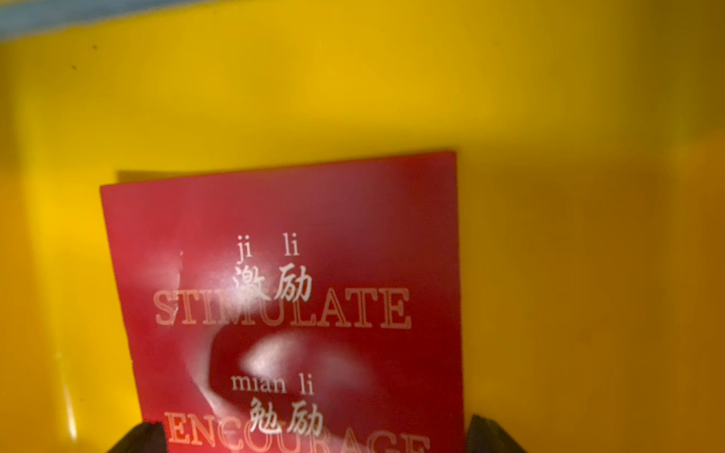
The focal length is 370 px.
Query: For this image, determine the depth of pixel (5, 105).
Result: 0.097 m
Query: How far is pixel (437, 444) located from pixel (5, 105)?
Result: 0.152 m
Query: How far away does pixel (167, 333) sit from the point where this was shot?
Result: 0.103 m
